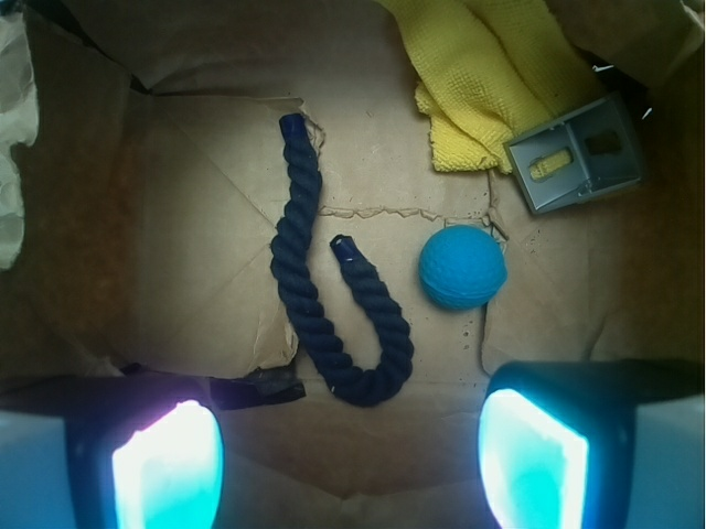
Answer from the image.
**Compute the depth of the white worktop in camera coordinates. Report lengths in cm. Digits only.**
White worktop not visible

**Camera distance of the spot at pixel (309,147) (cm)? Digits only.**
20.1

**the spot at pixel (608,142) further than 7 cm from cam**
Yes

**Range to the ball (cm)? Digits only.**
16.8

